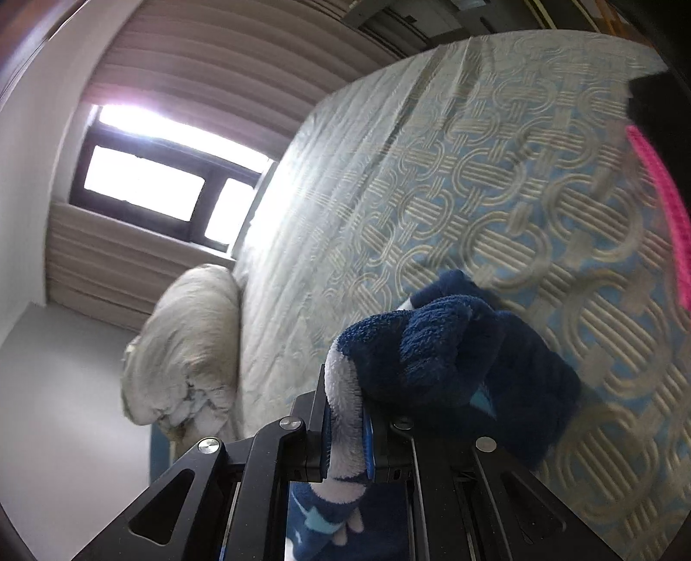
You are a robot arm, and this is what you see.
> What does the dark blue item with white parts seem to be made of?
It seems to be made of soft, fluffy fabric, like fleece or terry cloth.
> From the camera, how far is the spot at pixel 186,345 (cm)? Return JSON.
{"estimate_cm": 67.1}
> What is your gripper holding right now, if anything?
A dark blue and white fuzzy cloth
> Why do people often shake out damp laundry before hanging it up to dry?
To reduce wrinkles
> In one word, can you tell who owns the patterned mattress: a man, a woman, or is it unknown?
Unknown
> Could you work out the distance between the spot at pixel 186,345 and point 353,75 (cm)? Return JSON.
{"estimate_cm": 202.8}
